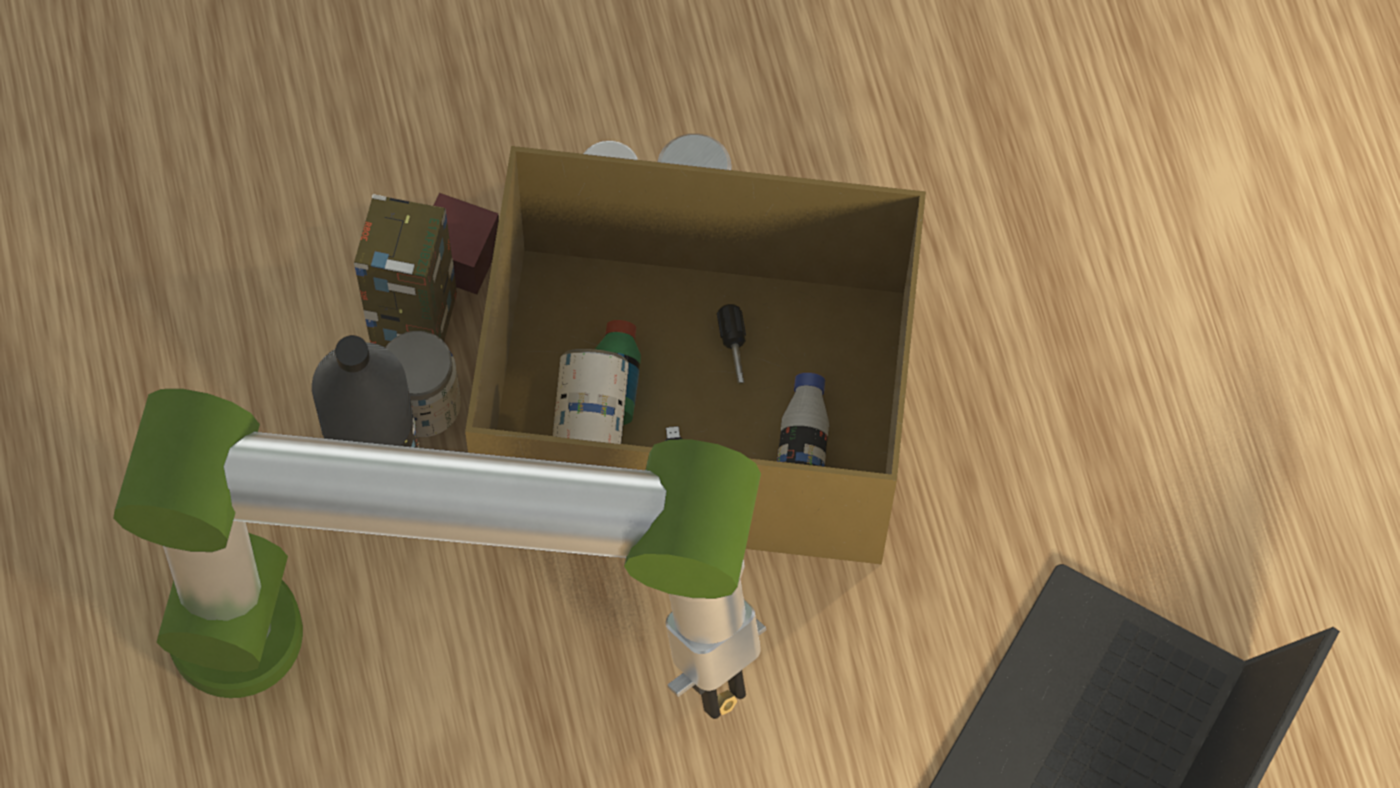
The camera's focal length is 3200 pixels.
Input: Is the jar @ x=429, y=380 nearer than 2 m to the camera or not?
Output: Nope
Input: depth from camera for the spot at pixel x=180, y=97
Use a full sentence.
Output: Looking through the camera, the spot at pixel x=180, y=97 is about 3.33 m away.
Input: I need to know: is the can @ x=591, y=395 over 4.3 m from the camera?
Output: Nope
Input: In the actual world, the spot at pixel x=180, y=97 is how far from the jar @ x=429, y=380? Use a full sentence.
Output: The straight-line distance between the spot at pixel x=180, y=97 and the jar @ x=429, y=380 is 0.47 m.
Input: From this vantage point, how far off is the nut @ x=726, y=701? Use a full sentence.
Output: The nut @ x=726, y=701 lies at roughly 2.98 m from the camera.
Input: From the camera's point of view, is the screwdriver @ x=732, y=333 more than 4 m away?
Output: Nope
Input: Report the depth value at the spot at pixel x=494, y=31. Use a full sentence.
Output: From the viewpoint of this photo, the spot at pixel x=494, y=31 is 3.37 m away.
